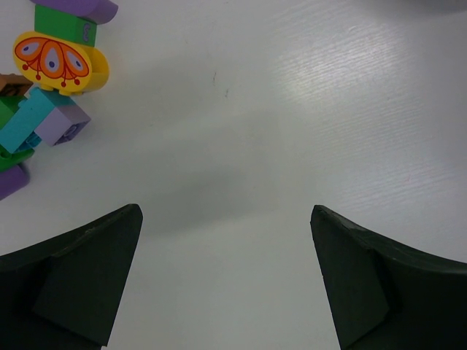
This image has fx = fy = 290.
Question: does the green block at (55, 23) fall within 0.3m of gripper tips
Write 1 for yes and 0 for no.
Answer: 1

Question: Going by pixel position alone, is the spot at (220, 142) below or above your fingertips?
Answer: above

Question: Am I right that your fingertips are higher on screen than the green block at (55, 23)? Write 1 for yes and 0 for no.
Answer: 0

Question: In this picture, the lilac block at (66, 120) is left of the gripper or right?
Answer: left

